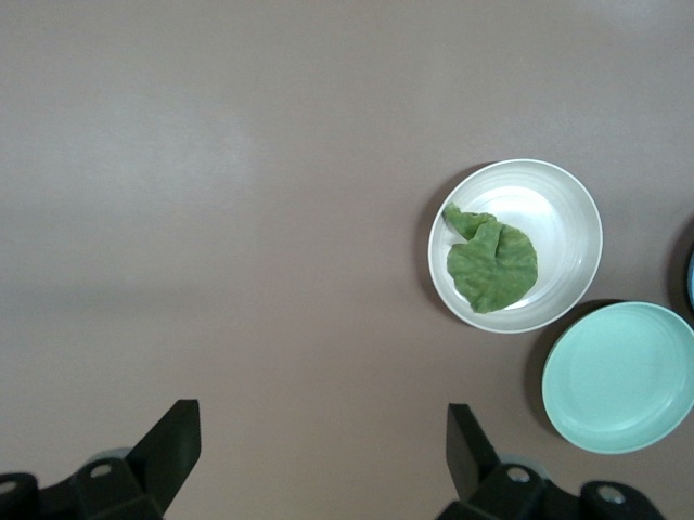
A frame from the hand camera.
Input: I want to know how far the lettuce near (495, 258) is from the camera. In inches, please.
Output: roughly 18.6 inches
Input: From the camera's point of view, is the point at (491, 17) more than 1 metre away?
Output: nope
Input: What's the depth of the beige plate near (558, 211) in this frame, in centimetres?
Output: roughly 47.5 centimetres
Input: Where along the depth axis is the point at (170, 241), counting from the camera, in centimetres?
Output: roughly 47.5 centimetres
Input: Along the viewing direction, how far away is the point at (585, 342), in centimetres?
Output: roughly 50.9 centimetres
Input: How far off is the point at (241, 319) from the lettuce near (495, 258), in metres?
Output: roughly 0.301 metres
